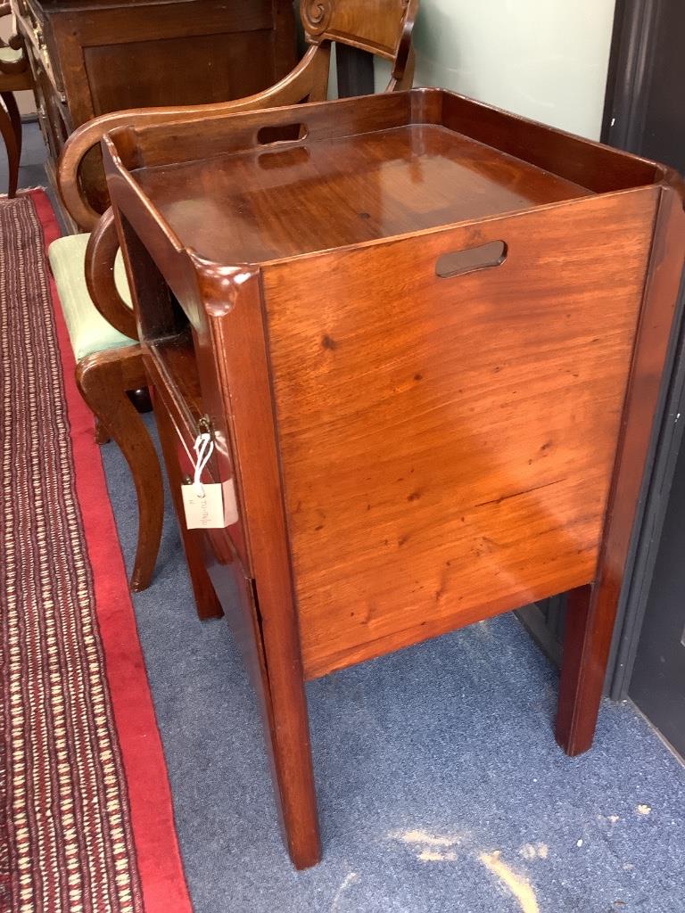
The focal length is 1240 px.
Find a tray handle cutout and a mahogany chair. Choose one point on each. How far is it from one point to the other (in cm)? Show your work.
Tray handle cutout: at (470, 259), depth: about 120.9 cm
Mahogany chair: at (111, 368), depth: about 172.4 cm
Offset across the image: about 45.0 cm
Depth offset = 172.4 - 120.9 = 51.5 cm
Straight-line distance = sqrt(offset across the image^2 + depth offset^2) = sqrt(45.0^2 + 51.5^2) = 68.4 cm
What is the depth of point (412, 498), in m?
1.241
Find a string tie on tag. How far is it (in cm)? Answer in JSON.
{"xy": [202, 460], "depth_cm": 124.8}
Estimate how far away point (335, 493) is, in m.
1.195
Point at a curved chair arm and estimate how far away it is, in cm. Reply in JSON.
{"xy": [95, 128], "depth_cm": 175.4}
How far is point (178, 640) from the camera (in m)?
1.870
